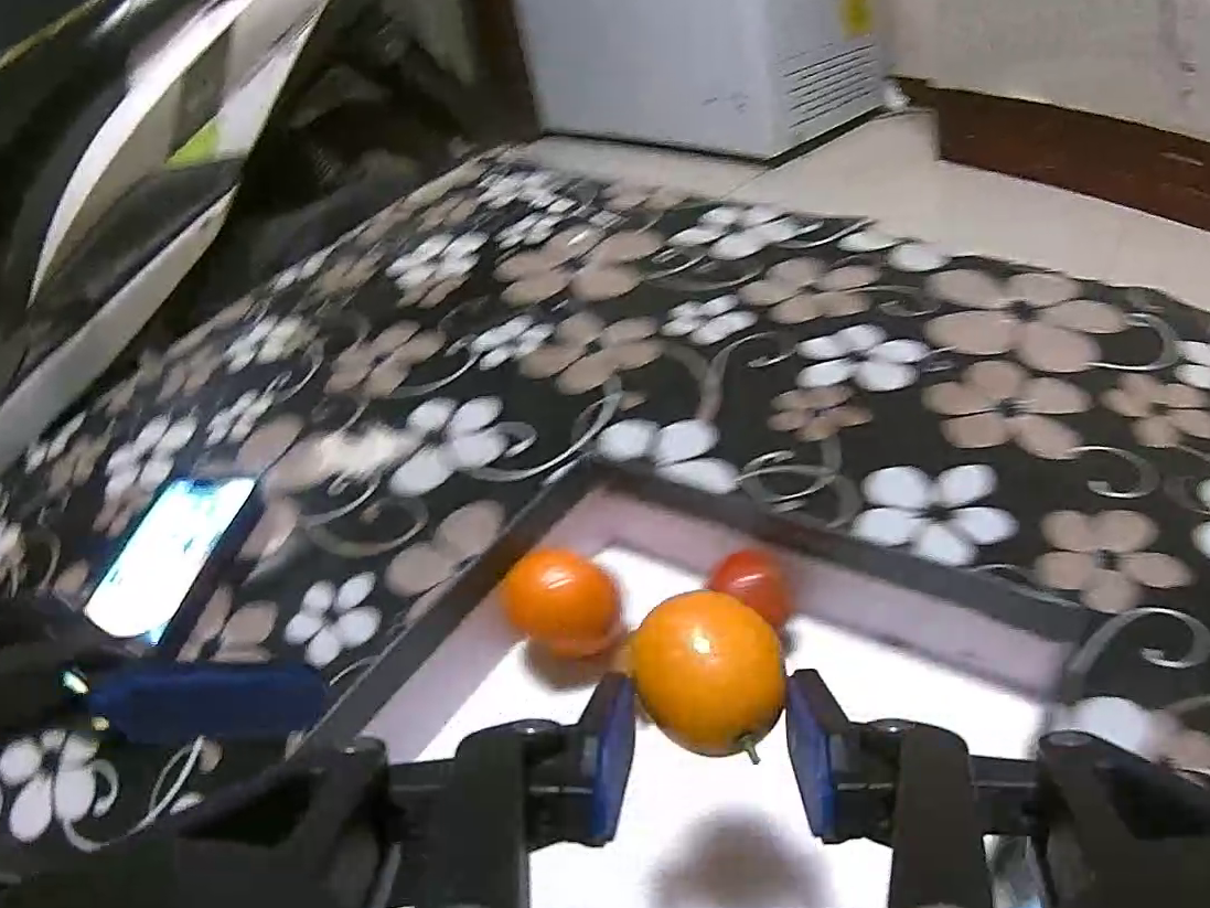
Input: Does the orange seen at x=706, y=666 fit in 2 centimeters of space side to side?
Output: No.
